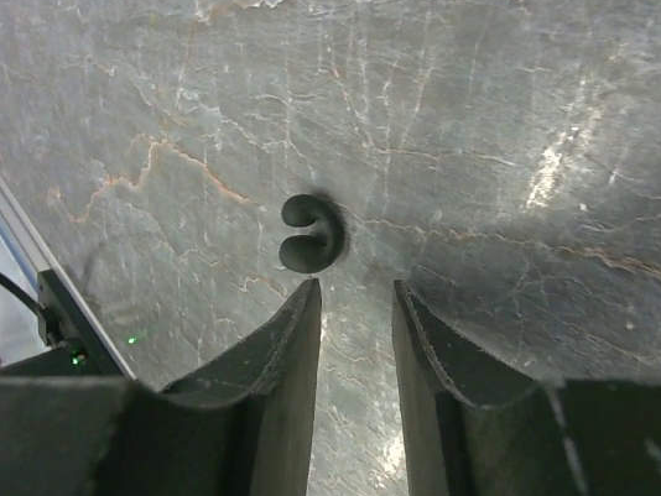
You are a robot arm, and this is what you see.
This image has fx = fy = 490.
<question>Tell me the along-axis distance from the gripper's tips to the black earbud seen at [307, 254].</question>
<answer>1.9 cm</answer>
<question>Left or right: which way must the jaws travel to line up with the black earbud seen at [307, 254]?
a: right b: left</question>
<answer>b</answer>
